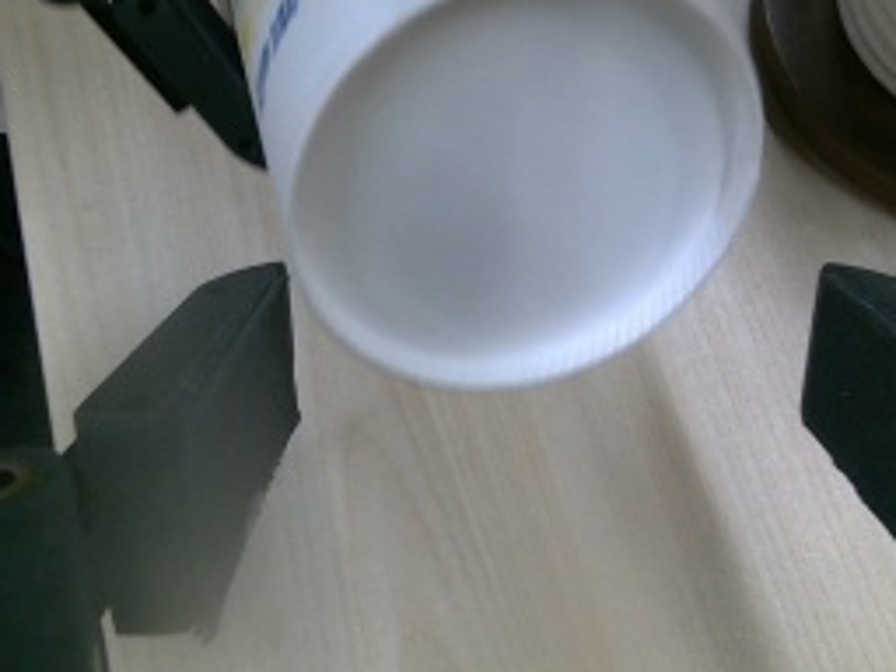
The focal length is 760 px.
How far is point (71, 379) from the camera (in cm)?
17.7
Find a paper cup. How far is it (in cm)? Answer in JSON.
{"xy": [505, 96], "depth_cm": 7.8}
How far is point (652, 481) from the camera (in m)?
0.156
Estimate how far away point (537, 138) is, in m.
0.081
